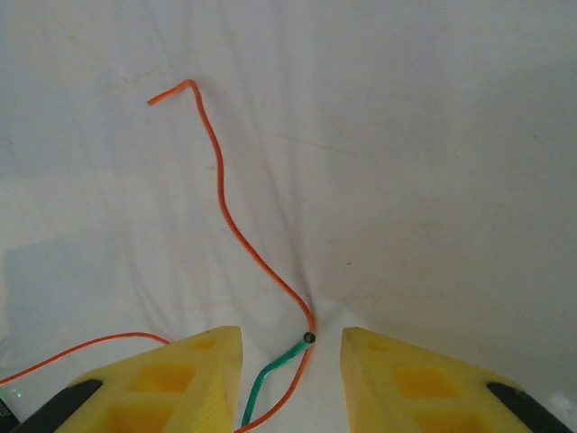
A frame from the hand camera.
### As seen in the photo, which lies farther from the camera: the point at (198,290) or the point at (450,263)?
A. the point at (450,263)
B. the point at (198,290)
B

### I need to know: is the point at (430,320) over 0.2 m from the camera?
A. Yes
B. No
B

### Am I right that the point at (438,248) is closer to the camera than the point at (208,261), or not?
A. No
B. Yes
B

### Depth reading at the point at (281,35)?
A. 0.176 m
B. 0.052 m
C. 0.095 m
C

